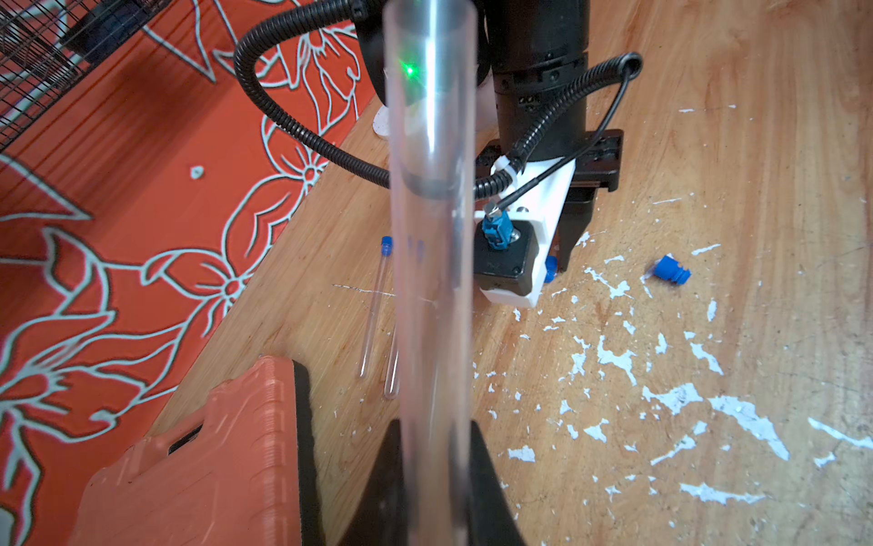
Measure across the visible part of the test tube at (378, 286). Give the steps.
Actual size: about 15.7 cm
Opposite edges: (363, 377), (387, 236)
Size in pixels = sqrt((387 - 363)^2 + (377 - 236)^2) = 143 px
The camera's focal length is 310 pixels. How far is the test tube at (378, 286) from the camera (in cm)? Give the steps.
Distance from the camera = focal length * actual size / size in pixels = 310 * 15.7 / 143 = 34.0 cm
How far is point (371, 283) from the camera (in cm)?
37.4
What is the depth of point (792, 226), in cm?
21.6
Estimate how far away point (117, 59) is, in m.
0.368
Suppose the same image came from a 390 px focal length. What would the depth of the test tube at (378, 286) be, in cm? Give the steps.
Distance from the camera = focal length * actual size / size in pixels = 390 * 15.7 / 143 = 42.8 cm
